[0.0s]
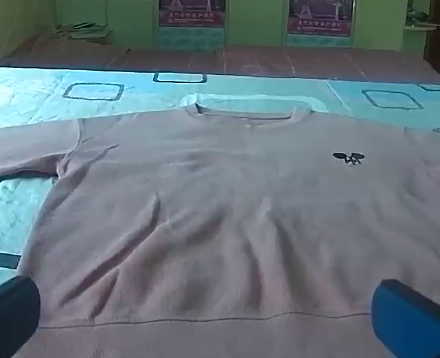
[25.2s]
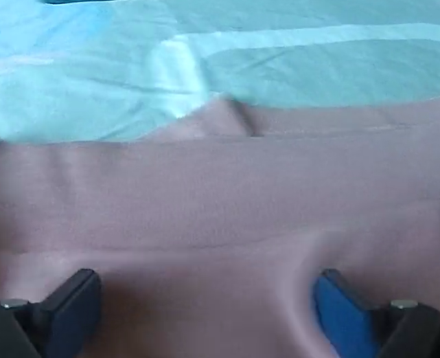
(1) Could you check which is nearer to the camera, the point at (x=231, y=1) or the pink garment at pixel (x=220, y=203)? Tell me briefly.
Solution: The pink garment at pixel (x=220, y=203), I think.
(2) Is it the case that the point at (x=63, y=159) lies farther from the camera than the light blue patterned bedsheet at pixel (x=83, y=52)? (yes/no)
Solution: no
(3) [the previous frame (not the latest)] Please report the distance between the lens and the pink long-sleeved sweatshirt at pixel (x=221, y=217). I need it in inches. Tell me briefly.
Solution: Looks like 21.3 inches.
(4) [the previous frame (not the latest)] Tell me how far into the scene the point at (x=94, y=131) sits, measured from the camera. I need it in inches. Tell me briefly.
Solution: Estimated at 29.0 inches.
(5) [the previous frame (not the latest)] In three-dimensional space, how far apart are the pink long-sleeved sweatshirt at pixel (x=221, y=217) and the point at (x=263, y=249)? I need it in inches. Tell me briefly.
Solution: 2.8 inches or so.
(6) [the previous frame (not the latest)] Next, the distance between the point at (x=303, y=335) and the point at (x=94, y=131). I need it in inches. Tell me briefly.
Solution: That's roughly 18.7 inches.
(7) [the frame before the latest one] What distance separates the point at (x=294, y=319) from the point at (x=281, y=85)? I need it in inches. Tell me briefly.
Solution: 26.8 inches
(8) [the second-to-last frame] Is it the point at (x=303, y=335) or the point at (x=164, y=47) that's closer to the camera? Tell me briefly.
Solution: The point at (x=303, y=335) is closer.
